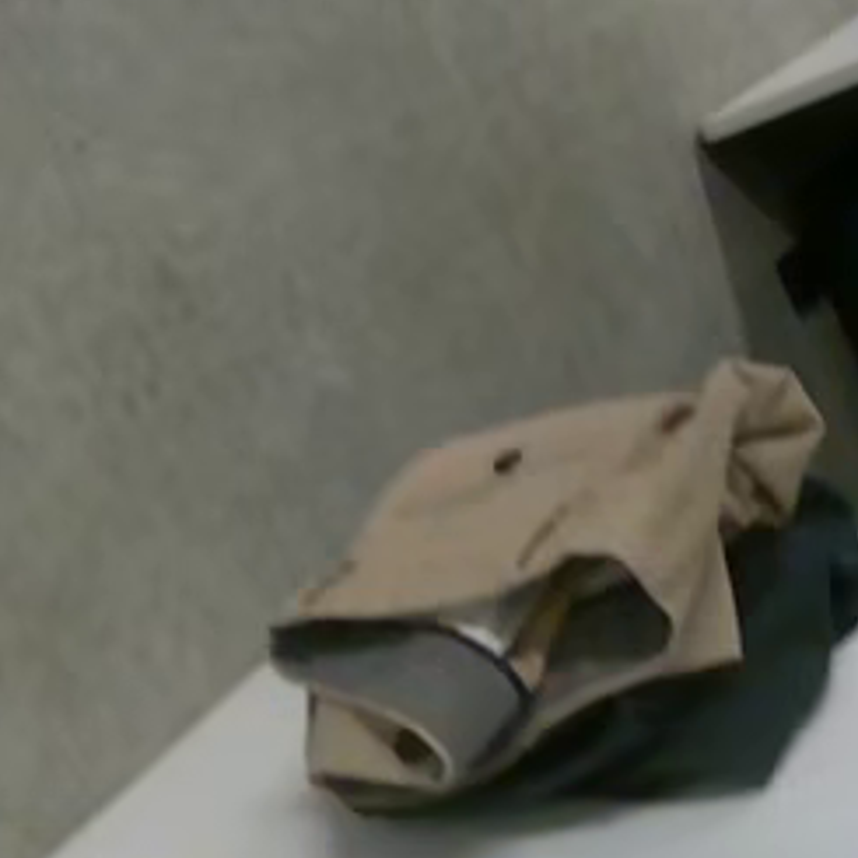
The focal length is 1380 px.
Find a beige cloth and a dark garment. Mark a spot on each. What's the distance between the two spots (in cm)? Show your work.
Beige cloth: at (541, 523), depth ~ 57.2 cm
Dark garment: at (702, 733), depth ~ 55.0 cm
Difference in the image plane ~ 10.3 cm
Depth difference = 57.2 - 55.0 = 2.2 cm
Straight-line distance = sqrt(difference in the image plane**2 + depth difference**2) = sqrt(10.3**2 + 2.2**2) = 10.5 cm
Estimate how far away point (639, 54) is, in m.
1.635
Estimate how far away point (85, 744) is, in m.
0.857
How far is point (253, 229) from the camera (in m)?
1.077
